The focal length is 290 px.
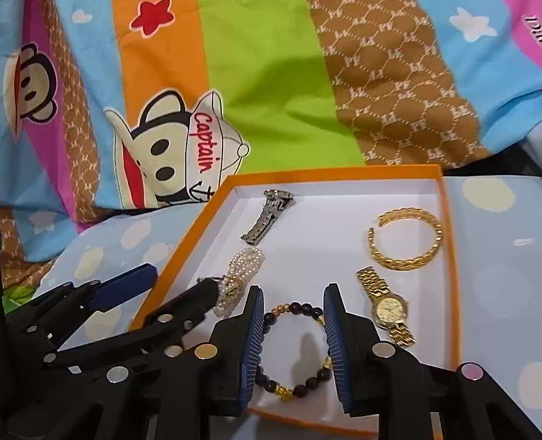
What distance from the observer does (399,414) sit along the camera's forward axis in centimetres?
5.1

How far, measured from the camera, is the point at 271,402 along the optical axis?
15.0 centimetres

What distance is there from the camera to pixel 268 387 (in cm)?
15.5

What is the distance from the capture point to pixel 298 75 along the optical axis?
0.315 metres

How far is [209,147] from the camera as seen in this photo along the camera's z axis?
0.373 meters

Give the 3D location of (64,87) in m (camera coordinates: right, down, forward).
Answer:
(-0.425, -0.267, 0.446)

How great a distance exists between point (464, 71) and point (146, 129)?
40.2cm

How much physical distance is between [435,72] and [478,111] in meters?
0.076

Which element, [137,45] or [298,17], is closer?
[298,17]

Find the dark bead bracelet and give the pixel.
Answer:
(293,350)

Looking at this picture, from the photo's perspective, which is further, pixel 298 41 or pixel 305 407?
pixel 298 41

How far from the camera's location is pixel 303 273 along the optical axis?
0.217m

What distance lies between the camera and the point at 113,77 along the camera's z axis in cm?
34.9

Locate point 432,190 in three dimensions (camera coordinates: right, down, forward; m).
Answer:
(0.135, -0.025, 0.221)

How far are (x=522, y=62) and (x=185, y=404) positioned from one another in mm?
429

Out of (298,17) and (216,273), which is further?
(298,17)

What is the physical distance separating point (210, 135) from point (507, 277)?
36.2 cm

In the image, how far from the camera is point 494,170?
0.245 m
